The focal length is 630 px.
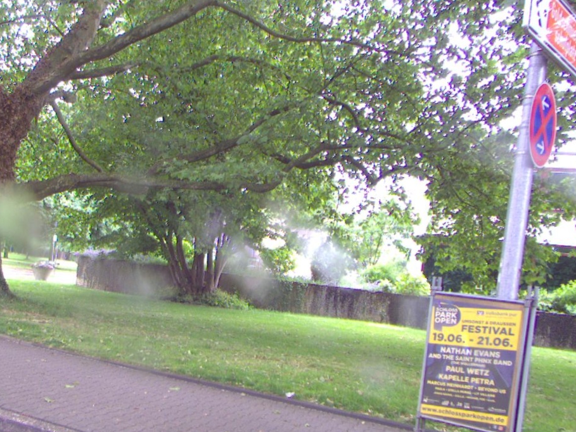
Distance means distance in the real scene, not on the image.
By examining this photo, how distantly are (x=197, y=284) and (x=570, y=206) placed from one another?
14.8 m

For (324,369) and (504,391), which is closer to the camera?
(504,391)

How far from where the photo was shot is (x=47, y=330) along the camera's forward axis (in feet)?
32.7

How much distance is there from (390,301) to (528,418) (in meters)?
21.4

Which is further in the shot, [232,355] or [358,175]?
[358,175]

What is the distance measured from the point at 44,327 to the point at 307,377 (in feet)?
15.9

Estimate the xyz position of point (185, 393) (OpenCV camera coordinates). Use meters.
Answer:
(-1.22, 2.05, 7.32)

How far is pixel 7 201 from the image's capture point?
1291 cm

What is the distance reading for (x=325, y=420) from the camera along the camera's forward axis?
22.7 feet

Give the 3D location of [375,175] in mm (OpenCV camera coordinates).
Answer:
(2237, -1013, 17702)

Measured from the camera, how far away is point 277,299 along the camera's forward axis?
26.8m

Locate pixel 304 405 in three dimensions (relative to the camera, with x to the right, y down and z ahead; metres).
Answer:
(0.19, 2.17, 7.46)

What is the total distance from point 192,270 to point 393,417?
21315 mm

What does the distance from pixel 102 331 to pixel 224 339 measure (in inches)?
106

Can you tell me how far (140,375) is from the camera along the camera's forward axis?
805cm

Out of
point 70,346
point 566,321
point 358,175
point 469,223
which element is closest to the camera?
point 70,346

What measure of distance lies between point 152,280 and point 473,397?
24704 mm

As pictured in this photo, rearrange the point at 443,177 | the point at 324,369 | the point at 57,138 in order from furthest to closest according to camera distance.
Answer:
the point at 57,138
the point at 443,177
the point at 324,369

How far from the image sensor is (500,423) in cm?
462

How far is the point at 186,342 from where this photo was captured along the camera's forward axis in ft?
36.0

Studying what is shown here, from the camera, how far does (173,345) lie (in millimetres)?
10122

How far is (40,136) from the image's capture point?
18611 millimetres

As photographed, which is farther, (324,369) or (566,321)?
(566,321)
